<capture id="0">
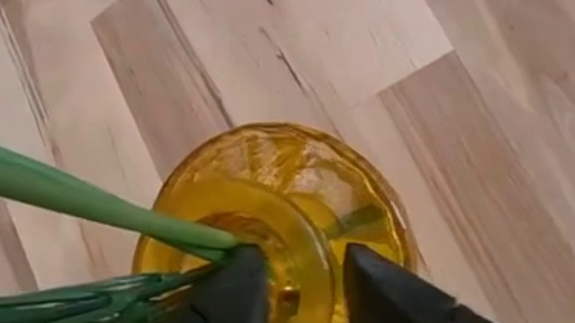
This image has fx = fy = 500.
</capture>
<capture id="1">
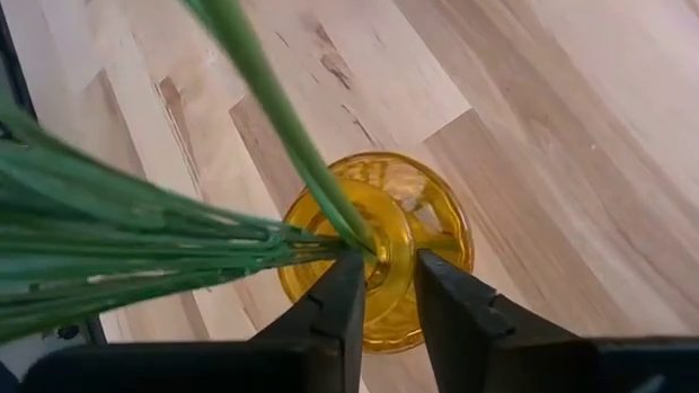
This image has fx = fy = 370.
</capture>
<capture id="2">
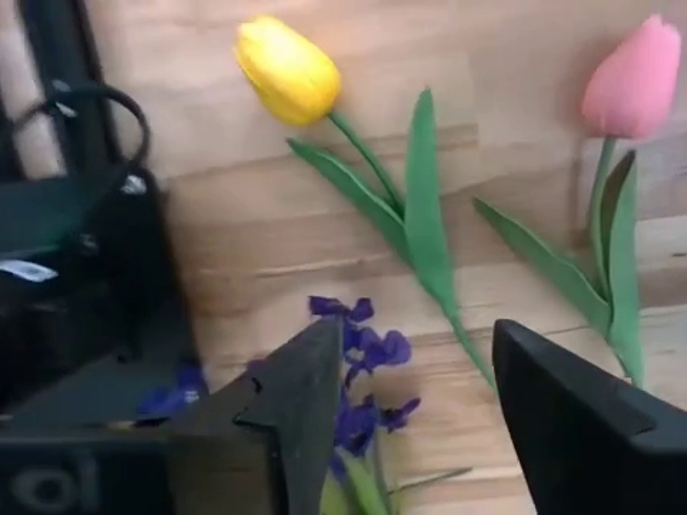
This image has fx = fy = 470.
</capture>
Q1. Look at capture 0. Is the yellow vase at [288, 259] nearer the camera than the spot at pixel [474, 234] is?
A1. yes

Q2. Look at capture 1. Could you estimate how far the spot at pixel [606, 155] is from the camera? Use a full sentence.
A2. The spot at pixel [606, 155] has a depth from the camera of 168 millimeters.

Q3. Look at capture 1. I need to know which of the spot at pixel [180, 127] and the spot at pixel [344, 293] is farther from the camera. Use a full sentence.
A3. Comparing how far the spot at pixel [180, 127] and the spot at pixel [344, 293] are from the camera, the farther is the spot at pixel [180, 127].

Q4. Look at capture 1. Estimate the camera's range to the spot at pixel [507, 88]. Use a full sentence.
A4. The distance between the lens and the spot at pixel [507, 88] is 189 millimeters.

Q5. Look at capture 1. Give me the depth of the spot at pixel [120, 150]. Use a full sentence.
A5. The camera is separated from the spot at pixel [120, 150] by 304 millimeters.

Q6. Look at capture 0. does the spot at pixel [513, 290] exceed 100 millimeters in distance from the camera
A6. yes

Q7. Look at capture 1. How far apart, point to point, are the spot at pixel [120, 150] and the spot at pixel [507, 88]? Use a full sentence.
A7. The spot at pixel [120, 150] and the spot at pixel [507, 88] are 296 millimeters apart.

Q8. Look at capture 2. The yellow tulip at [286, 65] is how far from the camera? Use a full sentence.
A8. The scene depth at the yellow tulip at [286, 65] is 186 millimeters.

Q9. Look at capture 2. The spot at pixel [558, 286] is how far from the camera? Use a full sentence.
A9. The distance between the lens and the spot at pixel [558, 286] is 215 millimeters.

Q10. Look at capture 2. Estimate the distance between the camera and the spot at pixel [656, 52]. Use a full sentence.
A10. The range from the camera to the spot at pixel [656, 52] is 169 millimeters.

